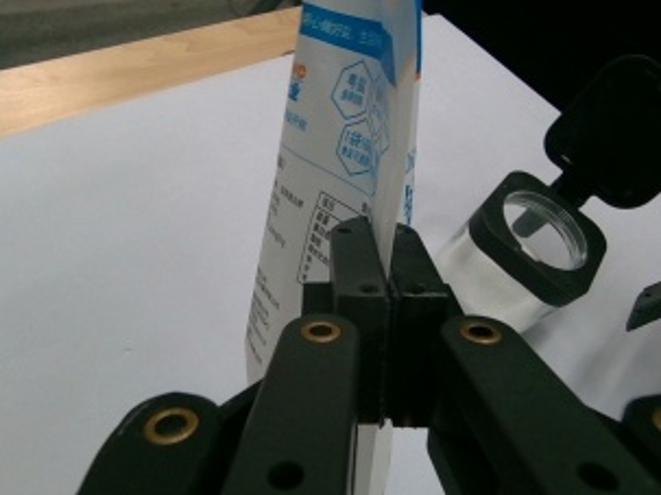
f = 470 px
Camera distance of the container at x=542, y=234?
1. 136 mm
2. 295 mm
2.
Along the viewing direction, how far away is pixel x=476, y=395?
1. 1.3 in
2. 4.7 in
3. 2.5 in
3.
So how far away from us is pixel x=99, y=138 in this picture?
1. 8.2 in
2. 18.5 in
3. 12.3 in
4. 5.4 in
3.
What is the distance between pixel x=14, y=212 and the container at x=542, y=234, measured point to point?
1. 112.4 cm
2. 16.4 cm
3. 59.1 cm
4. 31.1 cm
4.
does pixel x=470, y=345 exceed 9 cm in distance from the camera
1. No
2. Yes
1.
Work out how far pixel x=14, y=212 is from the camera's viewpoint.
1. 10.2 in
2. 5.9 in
1.
